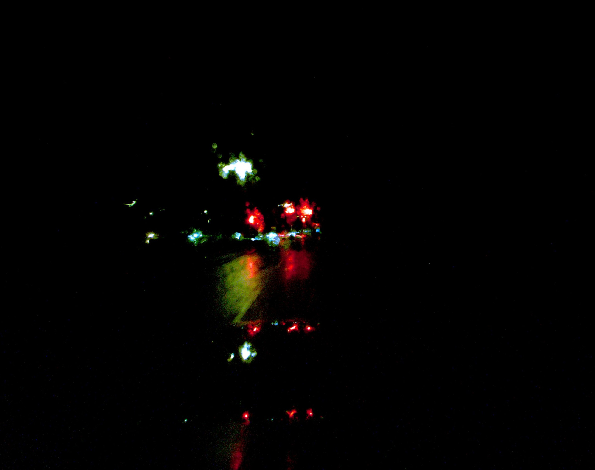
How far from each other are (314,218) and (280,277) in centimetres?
3943

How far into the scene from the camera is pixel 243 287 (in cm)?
639

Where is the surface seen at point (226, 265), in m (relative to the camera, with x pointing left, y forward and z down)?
(3.57, 10.51, 1.49)

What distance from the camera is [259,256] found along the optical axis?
1451 cm

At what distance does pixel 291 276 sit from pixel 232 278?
6.72ft

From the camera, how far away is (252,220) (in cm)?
3470

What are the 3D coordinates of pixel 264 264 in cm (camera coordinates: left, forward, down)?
(187, 1119, 150)

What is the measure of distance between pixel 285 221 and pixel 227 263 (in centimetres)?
4519

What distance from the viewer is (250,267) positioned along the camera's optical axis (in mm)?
9908

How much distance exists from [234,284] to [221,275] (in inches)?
66.0

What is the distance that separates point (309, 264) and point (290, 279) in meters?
3.90

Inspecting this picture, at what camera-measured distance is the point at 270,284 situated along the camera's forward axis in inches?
271

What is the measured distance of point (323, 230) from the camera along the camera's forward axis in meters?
46.5

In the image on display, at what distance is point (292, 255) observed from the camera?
51.6ft

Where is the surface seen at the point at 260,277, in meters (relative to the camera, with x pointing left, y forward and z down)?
(1.39, 7.54, 1.48)

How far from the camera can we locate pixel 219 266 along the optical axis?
10414mm

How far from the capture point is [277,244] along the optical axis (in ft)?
184
